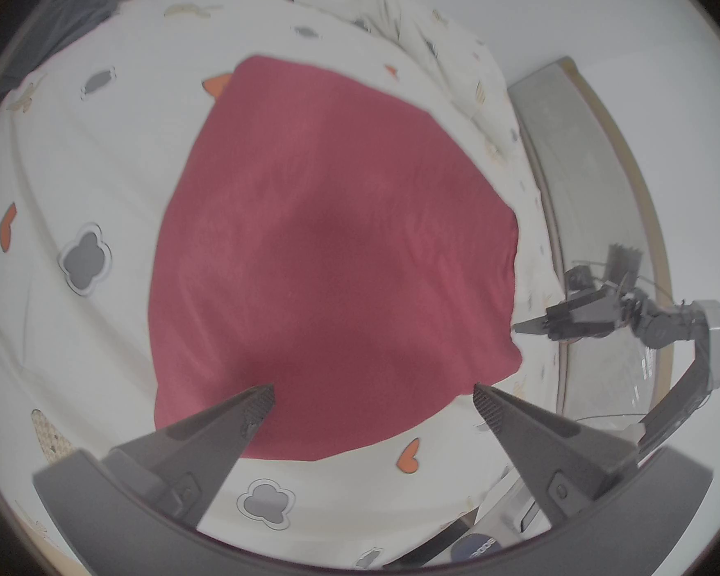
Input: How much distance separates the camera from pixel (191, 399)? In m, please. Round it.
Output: 0.09
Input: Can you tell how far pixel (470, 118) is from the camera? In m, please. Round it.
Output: 0.34
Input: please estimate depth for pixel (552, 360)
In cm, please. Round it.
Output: 47
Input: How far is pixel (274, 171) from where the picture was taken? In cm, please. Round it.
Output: 12
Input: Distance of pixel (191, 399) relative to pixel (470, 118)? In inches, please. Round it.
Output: 23
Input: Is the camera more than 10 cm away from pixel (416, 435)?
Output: Yes.
